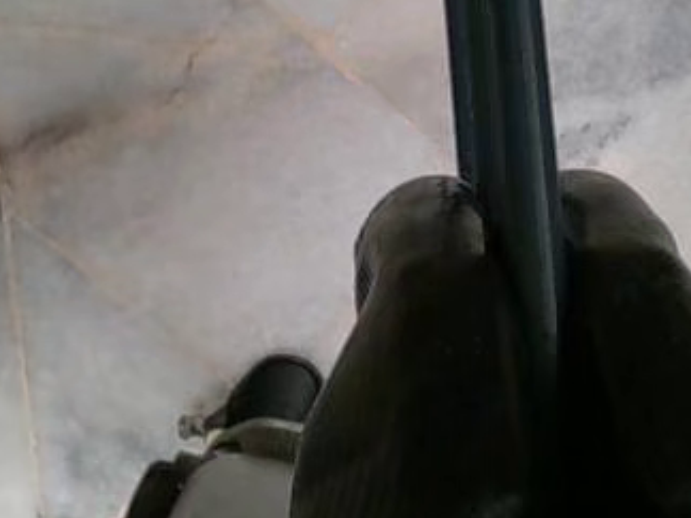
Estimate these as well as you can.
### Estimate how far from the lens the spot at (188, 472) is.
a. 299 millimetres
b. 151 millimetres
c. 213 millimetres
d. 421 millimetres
a. 299 millimetres

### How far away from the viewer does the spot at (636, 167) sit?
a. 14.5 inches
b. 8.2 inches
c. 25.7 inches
c. 25.7 inches

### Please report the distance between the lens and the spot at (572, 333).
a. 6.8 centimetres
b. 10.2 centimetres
a. 6.8 centimetres

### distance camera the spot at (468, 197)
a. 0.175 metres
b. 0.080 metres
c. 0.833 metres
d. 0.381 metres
b. 0.080 metres

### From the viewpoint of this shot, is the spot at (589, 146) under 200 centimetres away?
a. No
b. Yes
b. Yes

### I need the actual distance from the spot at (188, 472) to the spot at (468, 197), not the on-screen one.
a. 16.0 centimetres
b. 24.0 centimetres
b. 24.0 centimetres

